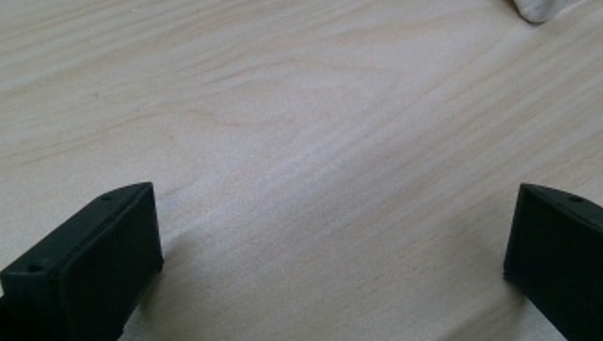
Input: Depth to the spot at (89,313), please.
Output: 62 millimeters
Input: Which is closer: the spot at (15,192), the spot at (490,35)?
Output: the spot at (15,192)
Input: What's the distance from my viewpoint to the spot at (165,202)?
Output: 109 millimeters
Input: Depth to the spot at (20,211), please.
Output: 108 millimeters
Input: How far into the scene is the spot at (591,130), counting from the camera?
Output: 120 millimeters
